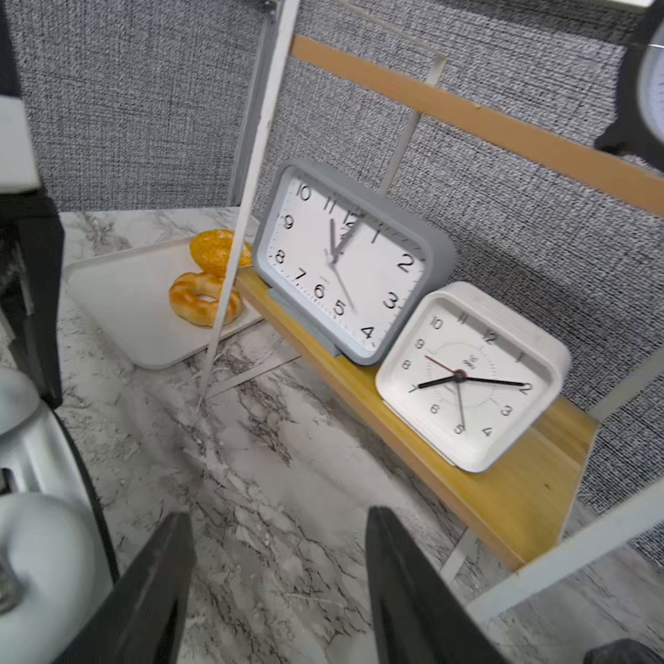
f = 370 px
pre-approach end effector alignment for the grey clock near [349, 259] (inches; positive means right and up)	2.0, 0.1
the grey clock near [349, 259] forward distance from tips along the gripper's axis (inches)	8.2
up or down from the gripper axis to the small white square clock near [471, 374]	down
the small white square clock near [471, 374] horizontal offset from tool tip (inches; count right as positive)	4.7
